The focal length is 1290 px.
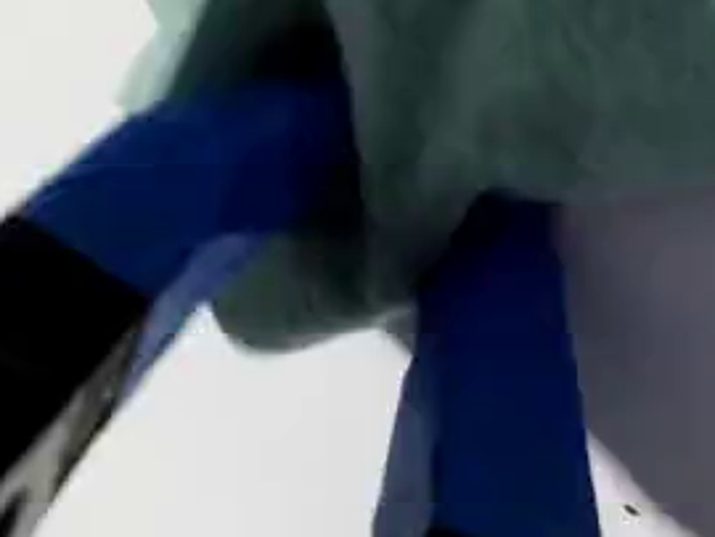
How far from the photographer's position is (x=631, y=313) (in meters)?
0.13

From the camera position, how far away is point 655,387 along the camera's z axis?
13.4 centimetres

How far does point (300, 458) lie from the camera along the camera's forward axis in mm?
175

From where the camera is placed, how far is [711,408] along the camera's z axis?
13.2 centimetres

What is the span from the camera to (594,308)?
0.439 ft
